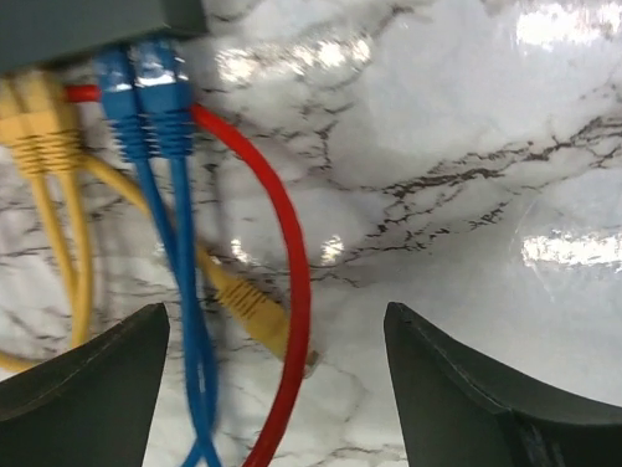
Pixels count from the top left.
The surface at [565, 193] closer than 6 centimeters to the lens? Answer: no
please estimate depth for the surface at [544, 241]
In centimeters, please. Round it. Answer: I'd say 15 centimeters.
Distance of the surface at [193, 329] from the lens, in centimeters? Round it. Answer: It's roughly 17 centimeters from the lens.
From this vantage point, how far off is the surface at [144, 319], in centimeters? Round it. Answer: About 13 centimeters.
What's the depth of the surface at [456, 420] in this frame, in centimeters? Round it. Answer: The surface at [456, 420] sits about 9 centimeters away.
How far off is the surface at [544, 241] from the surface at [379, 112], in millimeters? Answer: Roughly 62 millimeters in a straight line.
